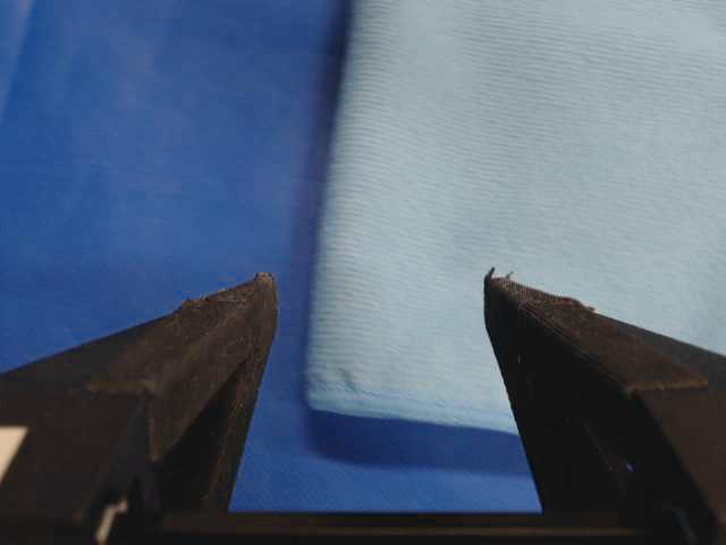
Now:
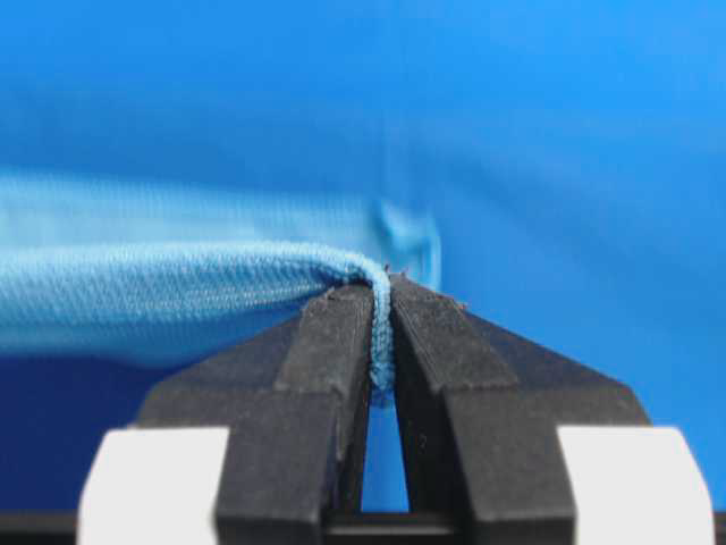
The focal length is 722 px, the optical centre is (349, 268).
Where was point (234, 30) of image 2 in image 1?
out of view
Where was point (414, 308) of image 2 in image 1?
on the gripper
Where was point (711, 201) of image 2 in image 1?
out of view
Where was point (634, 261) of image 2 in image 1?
out of view
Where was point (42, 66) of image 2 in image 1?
out of view
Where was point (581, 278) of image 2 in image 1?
out of view
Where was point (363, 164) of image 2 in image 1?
out of view
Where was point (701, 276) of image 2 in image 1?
out of view
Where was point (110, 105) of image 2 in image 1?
out of view
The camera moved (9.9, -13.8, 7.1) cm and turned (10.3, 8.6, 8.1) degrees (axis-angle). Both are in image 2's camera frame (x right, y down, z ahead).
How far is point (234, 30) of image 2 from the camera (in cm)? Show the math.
In image 1: out of view, so can't triangulate
Depth ≈ 28.8 cm
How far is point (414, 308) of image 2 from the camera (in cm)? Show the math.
In image 1: it moves with the camera, so can't triangulate
Depth ≈ 12.4 cm
